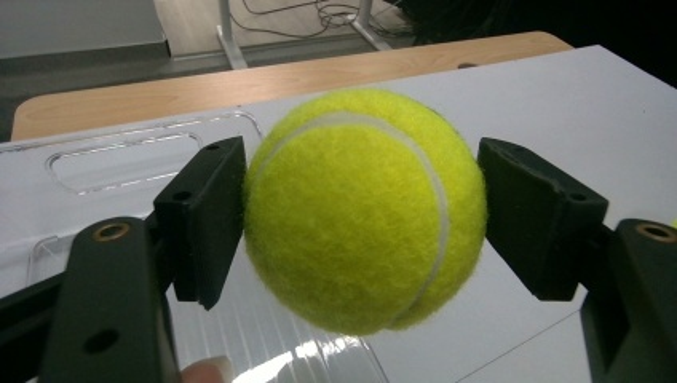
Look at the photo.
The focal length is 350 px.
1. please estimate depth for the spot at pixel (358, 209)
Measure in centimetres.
8 centimeters, roughly.
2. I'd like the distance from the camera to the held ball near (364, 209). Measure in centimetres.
8 centimeters from the camera.
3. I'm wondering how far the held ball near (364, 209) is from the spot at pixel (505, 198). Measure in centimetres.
4 centimeters or so.
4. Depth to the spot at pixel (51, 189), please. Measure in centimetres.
Estimated at 21 centimeters.
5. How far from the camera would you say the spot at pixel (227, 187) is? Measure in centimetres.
Roughly 9 centimeters from the viewpoint.
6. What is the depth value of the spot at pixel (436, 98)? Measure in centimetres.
Close to 41 centimeters.
